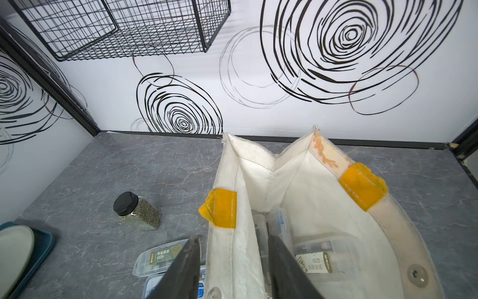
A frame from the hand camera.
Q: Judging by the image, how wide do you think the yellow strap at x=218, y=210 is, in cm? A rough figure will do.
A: 4cm
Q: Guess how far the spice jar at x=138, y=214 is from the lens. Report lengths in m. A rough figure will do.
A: 0.34m
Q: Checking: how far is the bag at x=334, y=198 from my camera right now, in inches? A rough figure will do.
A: 9in
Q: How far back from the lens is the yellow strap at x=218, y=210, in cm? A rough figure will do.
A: 18cm
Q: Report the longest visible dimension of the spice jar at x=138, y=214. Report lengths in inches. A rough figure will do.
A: 4in
